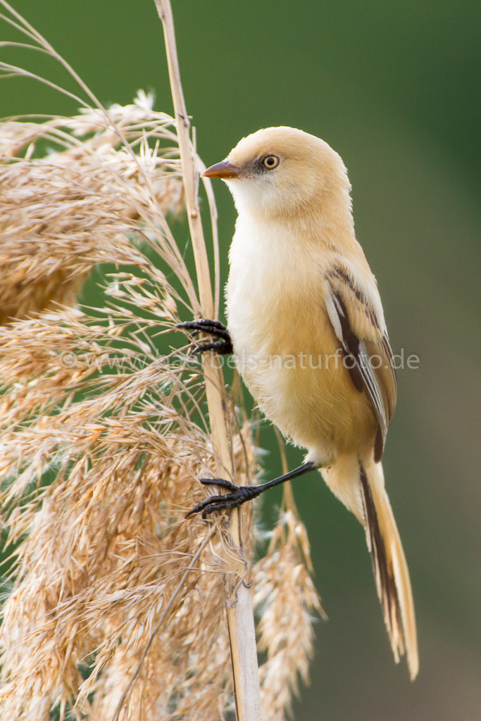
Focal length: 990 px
Calculate the distance from the bird at (313, 342) to point (13, 607). (in cm) A rough figure will do. Number only.
=> 9
Give me the direct distance from point (340, 355) to point (292, 412). (in cm) A rough figure will do. Number only.
=> 2
Along the viewing direction, how far away is point (13, 607)? (in cm) A rough figure will do. Number only.
=> 19
the depth at the bird at (313, 342)? (in cm) A rough figure will do. Number only.
=> 23
From this vantage point, how far off is point (292, 412)? (in cm) A rough figure will do. Number only.
=> 24
Depth to point (340, 355), please. (in cm) A rough figure will do. Number only.
=> 24
How far off is point (32, 191) from whoever took this picture? (in cm) A rough figure will do. Number only.
=> 20
